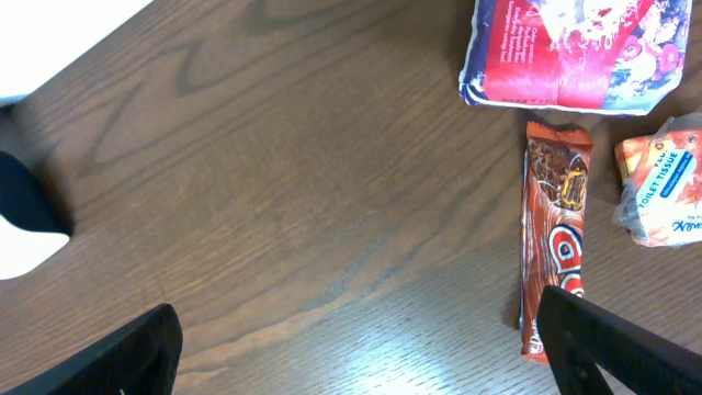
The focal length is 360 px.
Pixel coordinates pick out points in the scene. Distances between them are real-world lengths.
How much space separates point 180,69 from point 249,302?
0.761 feet

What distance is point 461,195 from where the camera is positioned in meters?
0.29

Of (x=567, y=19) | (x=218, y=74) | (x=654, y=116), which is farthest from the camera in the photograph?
(x=218, y=74)

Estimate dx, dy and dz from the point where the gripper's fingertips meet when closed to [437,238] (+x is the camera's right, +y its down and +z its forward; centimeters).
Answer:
(7.4, 0.0, 19.9)

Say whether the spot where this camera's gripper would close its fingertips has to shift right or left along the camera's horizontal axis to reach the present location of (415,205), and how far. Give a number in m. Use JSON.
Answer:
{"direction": "right", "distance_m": 0.056}

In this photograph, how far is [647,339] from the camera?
0.212 ft

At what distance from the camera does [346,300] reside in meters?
0.31

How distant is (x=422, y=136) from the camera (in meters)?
0.30

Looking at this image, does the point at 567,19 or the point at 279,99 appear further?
the point at 279,99

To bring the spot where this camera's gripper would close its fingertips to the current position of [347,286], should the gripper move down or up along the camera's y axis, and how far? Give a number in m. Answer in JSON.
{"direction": "down", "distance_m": 0.044}

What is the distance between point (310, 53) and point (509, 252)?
238mm

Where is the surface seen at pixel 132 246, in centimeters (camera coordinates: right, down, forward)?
(-21.6, 5.0, 35.4)

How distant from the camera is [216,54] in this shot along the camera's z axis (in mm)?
334

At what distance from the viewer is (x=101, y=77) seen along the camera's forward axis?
1.182ft

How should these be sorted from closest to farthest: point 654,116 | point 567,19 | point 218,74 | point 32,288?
point 567,19
point 654,116
point 218,74
point 32,288

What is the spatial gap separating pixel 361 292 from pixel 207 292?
0.15 metres

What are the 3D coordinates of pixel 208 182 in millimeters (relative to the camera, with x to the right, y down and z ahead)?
(-131, -13, 336)

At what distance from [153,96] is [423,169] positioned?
0.891 ft

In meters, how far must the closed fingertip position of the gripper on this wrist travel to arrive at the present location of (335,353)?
0.24

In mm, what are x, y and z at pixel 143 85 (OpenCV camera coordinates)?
(-203, -110, 351)

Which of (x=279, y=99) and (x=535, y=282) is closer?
(x=535, y=282)

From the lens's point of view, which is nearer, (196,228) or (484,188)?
(484,188)

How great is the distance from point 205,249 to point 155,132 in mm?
127

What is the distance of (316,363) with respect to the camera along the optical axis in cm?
31.5

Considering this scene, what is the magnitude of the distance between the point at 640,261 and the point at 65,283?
20.80 inches

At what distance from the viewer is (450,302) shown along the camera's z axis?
0.957 feet

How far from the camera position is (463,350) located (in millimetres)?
289
